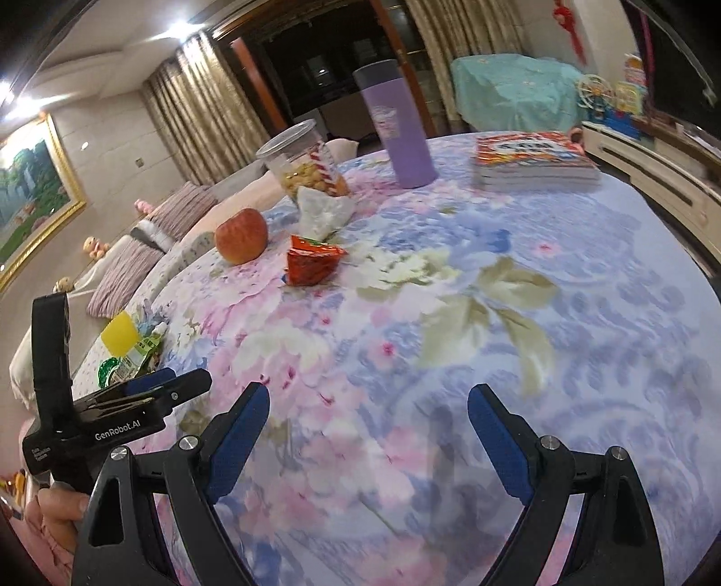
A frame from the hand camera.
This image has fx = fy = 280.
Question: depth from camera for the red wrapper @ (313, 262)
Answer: 26.0cm, roughly.

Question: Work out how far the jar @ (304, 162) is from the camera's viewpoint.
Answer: The jar @ (304, 162) sits about 36.2cm away.

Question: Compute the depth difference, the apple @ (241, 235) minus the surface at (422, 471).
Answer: 25.8cm more distance.

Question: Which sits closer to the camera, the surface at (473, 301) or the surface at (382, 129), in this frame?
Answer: The surface at (473, 301) is in front.

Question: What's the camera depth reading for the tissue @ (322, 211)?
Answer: It's roughly 33.6cm from the lens.

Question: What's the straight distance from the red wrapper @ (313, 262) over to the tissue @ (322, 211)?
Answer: I'd say 11.1cm.

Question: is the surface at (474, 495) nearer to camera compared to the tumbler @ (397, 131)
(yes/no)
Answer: yes

